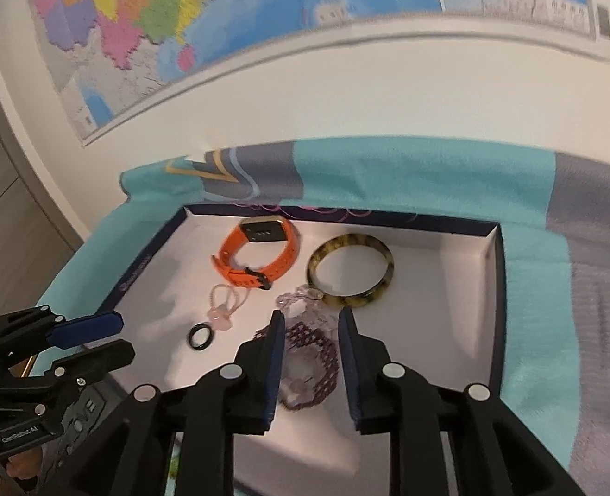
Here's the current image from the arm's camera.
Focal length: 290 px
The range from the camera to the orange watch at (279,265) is 20.7 cm.
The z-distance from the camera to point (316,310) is 17.9 cm.
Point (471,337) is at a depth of 13.8 cm.
